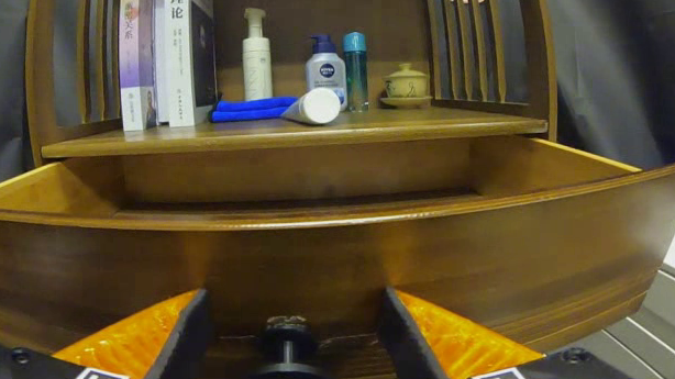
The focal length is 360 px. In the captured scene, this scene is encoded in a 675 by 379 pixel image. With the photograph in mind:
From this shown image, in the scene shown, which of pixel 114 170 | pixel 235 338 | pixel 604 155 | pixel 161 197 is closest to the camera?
pixel 235 338

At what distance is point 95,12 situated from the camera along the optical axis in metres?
0.363

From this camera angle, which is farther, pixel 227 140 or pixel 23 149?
pixel 23 149

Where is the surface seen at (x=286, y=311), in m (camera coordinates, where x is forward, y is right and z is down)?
(0.145, -0.020, 0.060)

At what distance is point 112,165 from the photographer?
41.4 cm

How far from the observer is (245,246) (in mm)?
133

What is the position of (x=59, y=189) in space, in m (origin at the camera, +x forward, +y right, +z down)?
(0.291, -0.283, 0.008)

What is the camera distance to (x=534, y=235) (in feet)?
0.488

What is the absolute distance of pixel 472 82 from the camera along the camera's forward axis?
490mm

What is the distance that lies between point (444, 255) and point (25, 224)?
0.617ft

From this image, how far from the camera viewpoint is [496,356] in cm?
9.3

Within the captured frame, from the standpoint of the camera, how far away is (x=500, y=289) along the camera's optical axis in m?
0.156

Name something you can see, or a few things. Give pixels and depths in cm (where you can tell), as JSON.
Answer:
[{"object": "drawer knob", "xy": [287, 369]}, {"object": "blue cloth", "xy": [250, 106], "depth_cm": 46.6}, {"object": "countertop", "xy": [294, 132], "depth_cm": 31.1}]

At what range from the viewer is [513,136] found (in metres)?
0.360

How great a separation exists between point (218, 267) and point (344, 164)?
0.354 meters

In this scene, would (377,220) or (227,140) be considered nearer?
(377,220)

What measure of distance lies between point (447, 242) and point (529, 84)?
294mm

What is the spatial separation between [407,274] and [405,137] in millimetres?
194
